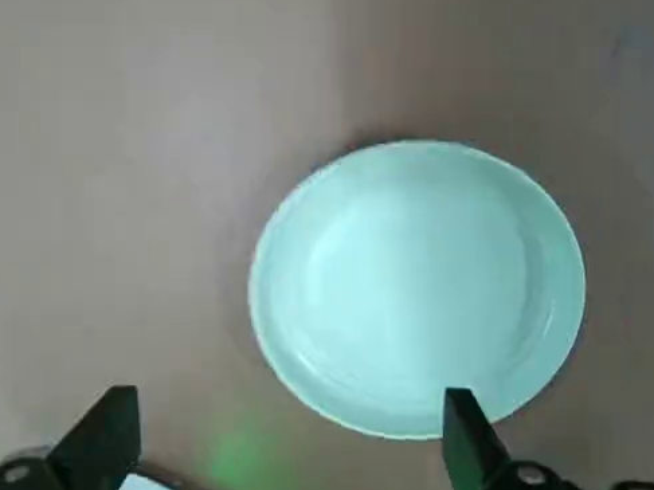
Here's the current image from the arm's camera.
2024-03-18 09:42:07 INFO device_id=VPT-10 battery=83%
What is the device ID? VPT-10
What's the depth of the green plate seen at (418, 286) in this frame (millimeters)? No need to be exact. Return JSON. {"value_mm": 322}
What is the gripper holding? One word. Nothing
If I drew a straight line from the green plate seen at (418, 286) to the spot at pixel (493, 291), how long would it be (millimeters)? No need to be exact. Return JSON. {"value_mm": 45}
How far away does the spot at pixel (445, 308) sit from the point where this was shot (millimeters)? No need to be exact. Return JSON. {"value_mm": 325}
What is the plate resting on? A plain greyish-brown surface
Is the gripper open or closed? The gripper is open.
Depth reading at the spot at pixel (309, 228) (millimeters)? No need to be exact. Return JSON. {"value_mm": 308}
